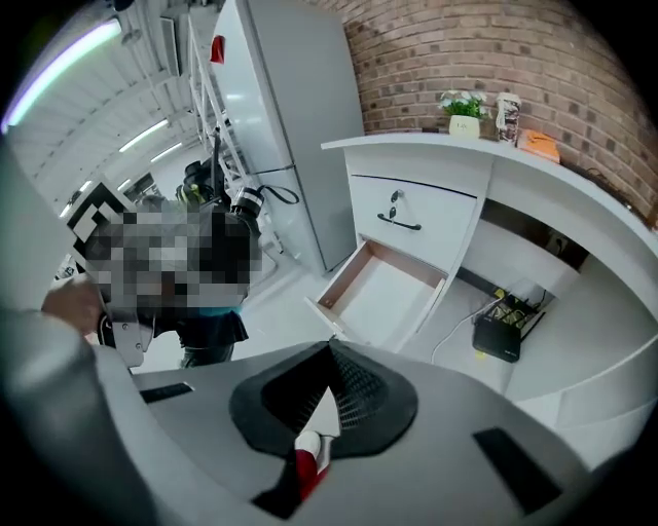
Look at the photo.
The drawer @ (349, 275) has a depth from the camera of 55.2 cm.
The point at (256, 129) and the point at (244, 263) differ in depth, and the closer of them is the point at (244, 263).
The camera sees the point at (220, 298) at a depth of 13.1 cm.
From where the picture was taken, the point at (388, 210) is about 34.7 cm away.
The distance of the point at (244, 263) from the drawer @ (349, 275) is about 43.5 cm.
